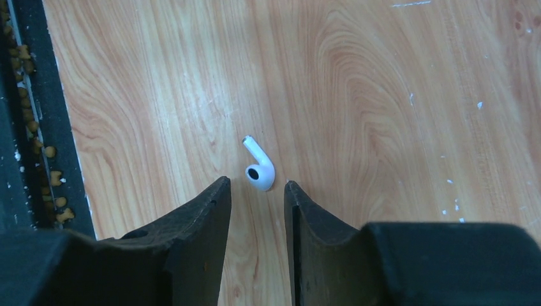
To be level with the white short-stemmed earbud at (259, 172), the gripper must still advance 5 millimetres.
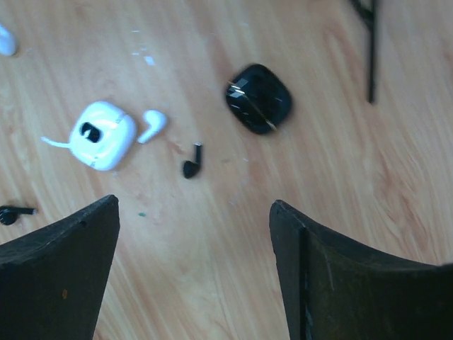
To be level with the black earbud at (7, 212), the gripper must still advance 57 millimetres.
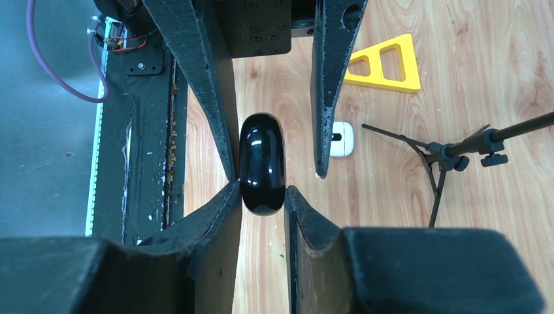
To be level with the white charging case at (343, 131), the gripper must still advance 218 millimetres.
